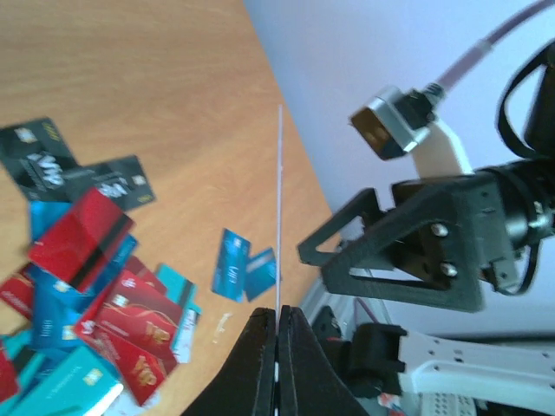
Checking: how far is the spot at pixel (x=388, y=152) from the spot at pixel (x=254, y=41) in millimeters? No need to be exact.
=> Approx. 481 mm.
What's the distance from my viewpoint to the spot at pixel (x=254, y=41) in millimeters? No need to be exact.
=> Approx. 606 mm.
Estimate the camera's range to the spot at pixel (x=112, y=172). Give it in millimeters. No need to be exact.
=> Approx. 337 mm.
